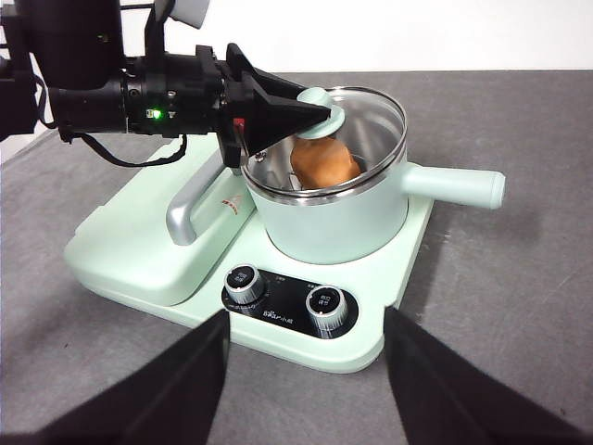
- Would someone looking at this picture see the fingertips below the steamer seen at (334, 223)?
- Yes.
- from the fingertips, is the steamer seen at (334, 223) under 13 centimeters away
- No.
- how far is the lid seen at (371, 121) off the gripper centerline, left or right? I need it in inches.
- The lateral move that lines the hand up with the lid seen at (371, 121) is 2.6 inches right.
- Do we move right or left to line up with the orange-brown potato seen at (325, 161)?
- The orange-brown potato seen at (325, 161) lies to the gripper's right.
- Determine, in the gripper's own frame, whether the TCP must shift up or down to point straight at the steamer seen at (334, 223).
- In the end effector's frame, pointing straight at the steamer seen at (334, 223) requires the gripper to move down.
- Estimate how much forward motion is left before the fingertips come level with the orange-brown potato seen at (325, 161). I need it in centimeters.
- Along where the gripper points, the separation between its tips and the orange-brown potato seen at (325, 161) is 26.7 centimeters.
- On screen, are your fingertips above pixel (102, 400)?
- Yes.
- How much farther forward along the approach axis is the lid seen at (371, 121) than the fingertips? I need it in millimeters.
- Along the tool axis, the lid seen at (371, 121) sits beyond the tool tip by 317 millimeters.
